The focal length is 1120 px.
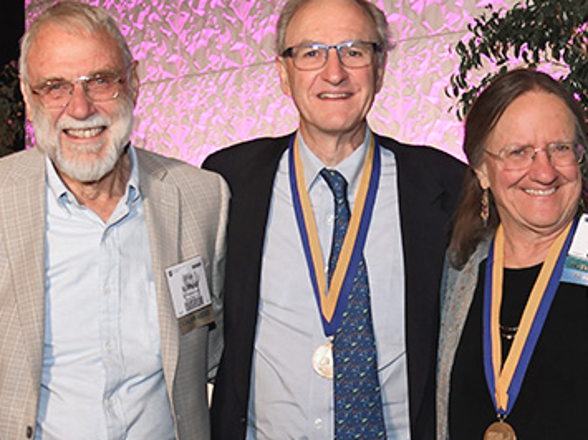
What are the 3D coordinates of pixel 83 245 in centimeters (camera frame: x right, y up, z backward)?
(-47, -6, -253)

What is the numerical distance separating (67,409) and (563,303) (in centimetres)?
108

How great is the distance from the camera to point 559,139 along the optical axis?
90.9 inches

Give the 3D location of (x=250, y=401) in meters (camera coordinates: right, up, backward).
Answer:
(-0.10, -0.43, -2.65)

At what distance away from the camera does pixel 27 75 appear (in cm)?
261

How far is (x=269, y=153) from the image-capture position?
2.84 m

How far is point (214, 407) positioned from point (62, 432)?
0.39m

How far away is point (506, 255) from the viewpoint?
2429mm

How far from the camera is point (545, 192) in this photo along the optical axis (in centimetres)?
228

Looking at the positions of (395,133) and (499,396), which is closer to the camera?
(499,396)

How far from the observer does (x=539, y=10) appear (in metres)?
3.75

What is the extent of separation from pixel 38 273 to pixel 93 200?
23 cm

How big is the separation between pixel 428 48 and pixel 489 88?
3.57 metres

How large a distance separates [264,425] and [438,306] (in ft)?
1.62

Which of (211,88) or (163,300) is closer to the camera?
(163,300)

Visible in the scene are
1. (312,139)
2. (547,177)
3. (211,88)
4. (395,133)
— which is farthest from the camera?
(211,88)

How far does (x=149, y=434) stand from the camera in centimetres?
252

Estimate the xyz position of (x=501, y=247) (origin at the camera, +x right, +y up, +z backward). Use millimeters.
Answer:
(451, -60, -2433)

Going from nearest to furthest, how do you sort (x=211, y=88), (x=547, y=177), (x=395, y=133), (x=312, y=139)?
(x=547, y=177) → (x=312, y=139) → (x=395, y=133) → (x=211, y=88)

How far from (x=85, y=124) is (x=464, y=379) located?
3.29 ft

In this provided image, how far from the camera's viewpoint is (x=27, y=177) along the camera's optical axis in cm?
255

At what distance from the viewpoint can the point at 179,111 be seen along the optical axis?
7426 millimetres

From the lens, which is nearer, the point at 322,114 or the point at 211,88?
the point at 322,114
